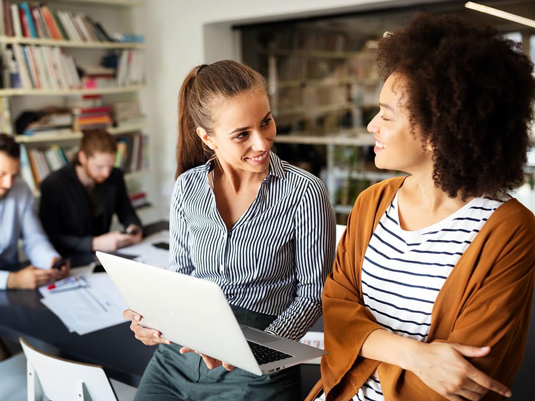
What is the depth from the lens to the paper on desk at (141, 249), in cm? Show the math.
Opposite edges: (119, 253), (168, 230)
True size parallel to the image plane: about 25.8 cm
Apparent size = sqrt((168 - 119)^2 + (253 - 230)^2) = 54 px
Focal length: about 540 px
Depth = focal length * true size / apparent size = 540 * 25.8 / 54 = 258.0 cm
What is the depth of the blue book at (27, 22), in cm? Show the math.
Opposite edges: (22, 2), (31, 37)
True size parallel to the image plane: about 25.4 cm
Apparent size = sqrt((31 - 22)^2 + (37 - 2)^2) = 36 px
Depth = focal length * true size / apparent size = 540 * 25.4 / 36 = 381.0 cm
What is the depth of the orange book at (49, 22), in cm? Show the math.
Opposite edges: (42, 5), (58, 39)
True size parallel to the image plane: about 27.3 cm
Apparent size = sqrt((58 - 42)^2 + (39 - 5)^2) = 38 px
Depth = focal length * true size / apparent size = 540 * 27.3 / 38 = 387.9 cm
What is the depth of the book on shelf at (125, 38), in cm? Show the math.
Opposite edges: (111, 37), (144, 38)
True size parallel to the image plane: about 27.8 cm
Apparent size = sqrt((144 - 111)^2 + (38 - 37)^2) = 33 px
Depth = focal length * true size / apparent size = 540 * 27.8 / 33 = 454.9 cm
